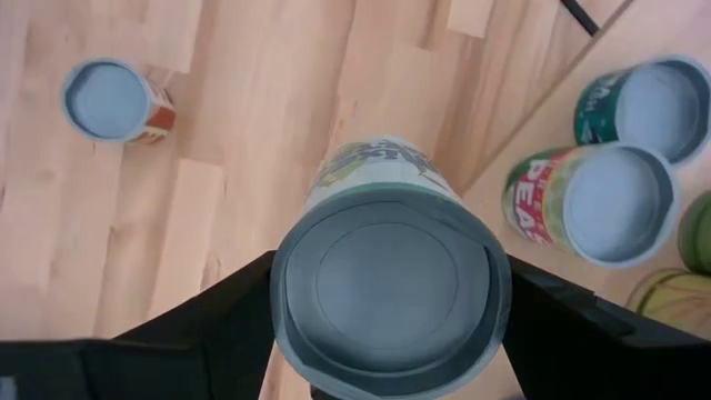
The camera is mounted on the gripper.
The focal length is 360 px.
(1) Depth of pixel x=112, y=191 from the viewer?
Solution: 33.7 centimetres
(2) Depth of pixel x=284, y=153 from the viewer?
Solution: 35.4 centimetres
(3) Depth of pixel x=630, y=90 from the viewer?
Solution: 20.3 centimetres
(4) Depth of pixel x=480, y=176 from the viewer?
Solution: 22.9 centimetres
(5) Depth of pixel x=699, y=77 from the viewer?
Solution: 20.4 centimetres
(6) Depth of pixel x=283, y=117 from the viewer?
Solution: 35.0 centimetres
